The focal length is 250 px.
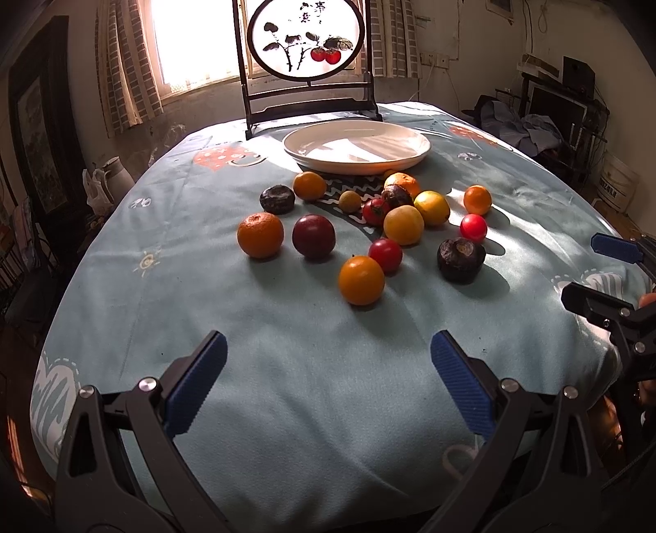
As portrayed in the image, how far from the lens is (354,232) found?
0.261 m

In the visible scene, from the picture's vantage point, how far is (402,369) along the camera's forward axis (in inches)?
5.94

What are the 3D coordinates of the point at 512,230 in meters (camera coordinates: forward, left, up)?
(0.243, -0.222, 0.036)

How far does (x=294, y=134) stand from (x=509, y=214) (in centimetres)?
39.1

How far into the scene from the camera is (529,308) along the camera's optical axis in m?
0.165

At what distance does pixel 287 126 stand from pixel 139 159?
1.065 meters

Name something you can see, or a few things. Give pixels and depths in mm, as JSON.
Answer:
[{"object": "fruits", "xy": [361, 280], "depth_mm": 180}, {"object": "big round bench", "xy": [135, 311], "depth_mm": 196}, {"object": "white plate", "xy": [356, 146], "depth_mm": 438}]

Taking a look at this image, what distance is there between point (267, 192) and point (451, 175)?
279 mm

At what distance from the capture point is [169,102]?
90.8 centimetres

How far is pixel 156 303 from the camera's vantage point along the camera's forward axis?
20.3 cm

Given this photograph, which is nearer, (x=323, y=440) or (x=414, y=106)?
(x=323, y=440)

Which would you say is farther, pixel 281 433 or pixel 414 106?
pixel 414 106

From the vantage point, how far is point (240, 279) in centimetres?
22.2

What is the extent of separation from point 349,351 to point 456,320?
3.40 inches

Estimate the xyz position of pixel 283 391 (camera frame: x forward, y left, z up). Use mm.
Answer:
(144, 29, -84)

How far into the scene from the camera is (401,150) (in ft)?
1.377

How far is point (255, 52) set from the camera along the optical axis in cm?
48.1

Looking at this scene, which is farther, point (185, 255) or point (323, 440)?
point (185, 255)
